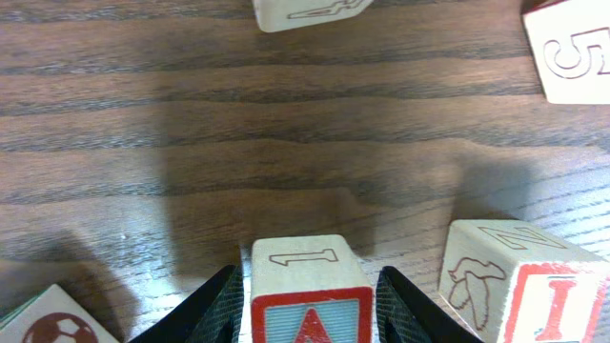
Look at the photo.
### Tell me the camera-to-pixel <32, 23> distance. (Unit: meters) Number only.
0.077

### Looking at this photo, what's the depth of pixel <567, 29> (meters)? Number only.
0.084

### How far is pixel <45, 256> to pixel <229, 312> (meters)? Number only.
0.058

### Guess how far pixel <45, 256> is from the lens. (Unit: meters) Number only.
0.090

